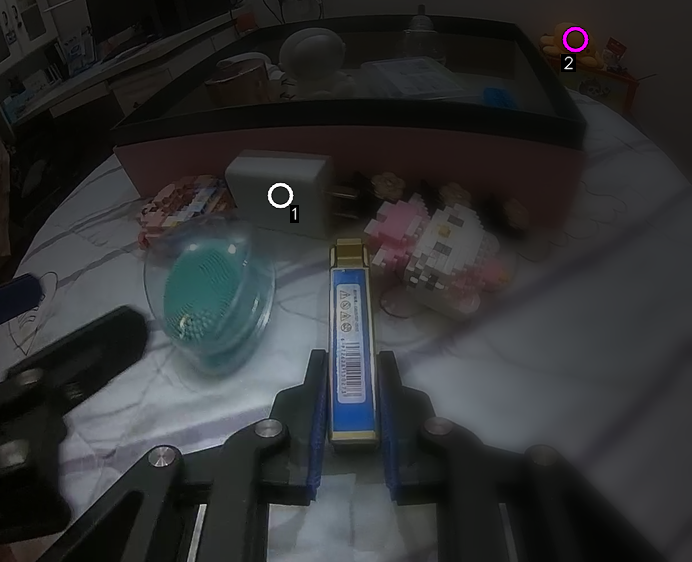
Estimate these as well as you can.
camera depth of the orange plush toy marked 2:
0.677 metres.
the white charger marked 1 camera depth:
0.157 metres.
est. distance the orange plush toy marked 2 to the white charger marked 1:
1.104 metres.
